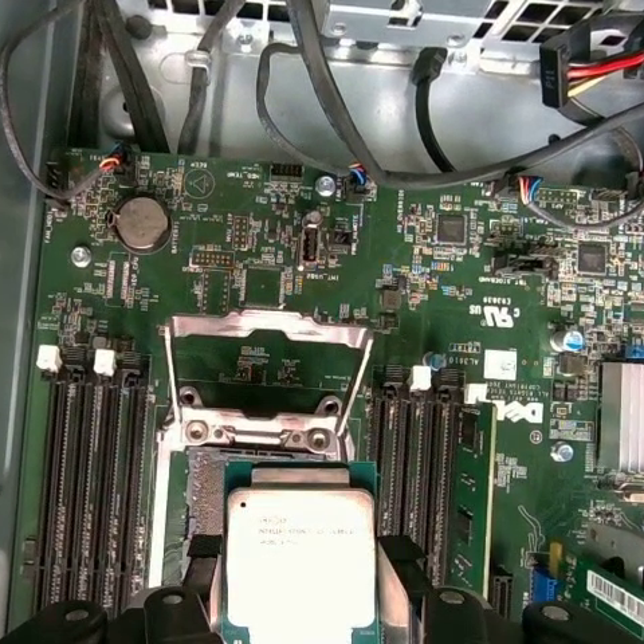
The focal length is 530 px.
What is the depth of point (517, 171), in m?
0.204
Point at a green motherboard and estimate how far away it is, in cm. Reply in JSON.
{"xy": [472, 294], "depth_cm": 21.1}
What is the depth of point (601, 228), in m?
0.203
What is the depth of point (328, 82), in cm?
15.3
